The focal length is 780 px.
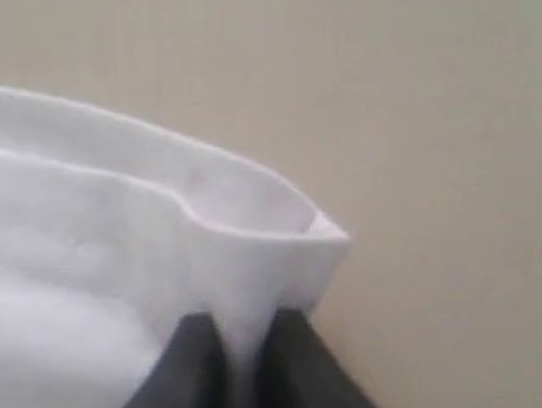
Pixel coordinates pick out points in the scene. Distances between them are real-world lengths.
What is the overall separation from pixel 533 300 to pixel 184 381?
0.069 meters

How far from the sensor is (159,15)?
0.491 ft

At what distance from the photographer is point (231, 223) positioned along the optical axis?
0.461ft

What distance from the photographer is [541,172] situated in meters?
0.141

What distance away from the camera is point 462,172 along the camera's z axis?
14.1 centimetres

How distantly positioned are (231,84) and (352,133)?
0.080 ft

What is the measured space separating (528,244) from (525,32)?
38 mm

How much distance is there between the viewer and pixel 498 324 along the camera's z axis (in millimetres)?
137

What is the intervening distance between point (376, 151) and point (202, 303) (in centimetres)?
4.1

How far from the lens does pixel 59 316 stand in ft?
0.455

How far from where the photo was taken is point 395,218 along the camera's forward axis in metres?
0.140

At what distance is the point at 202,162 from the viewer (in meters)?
0.143

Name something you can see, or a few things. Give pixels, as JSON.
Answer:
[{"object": "hem", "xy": [271, 239]}]

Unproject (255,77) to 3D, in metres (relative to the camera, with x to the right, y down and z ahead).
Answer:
(-0.003, -0.023, 0.147)

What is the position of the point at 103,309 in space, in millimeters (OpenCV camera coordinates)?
(-30, 19, 139)
